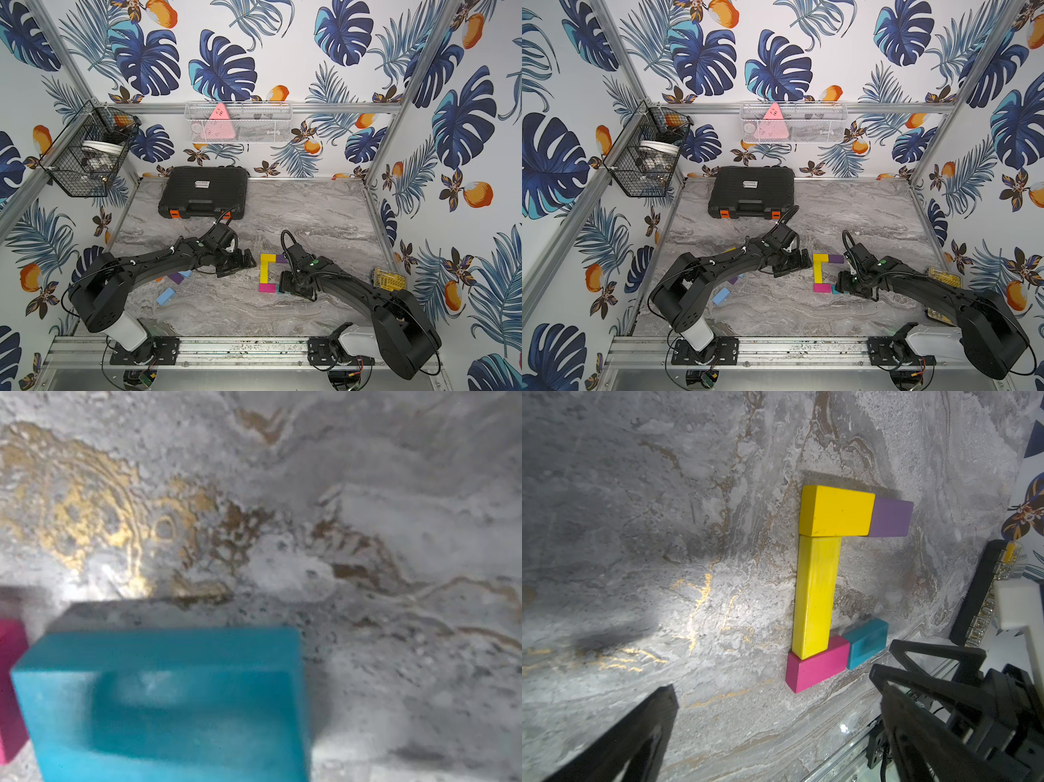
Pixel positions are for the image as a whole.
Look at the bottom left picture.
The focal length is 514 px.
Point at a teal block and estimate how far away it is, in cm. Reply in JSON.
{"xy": [167, 712], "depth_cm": 9.9}
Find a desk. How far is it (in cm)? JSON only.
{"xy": [517, 483], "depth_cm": 8.6}
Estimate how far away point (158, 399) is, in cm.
9.8
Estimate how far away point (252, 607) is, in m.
0.11
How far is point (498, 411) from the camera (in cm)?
8.4
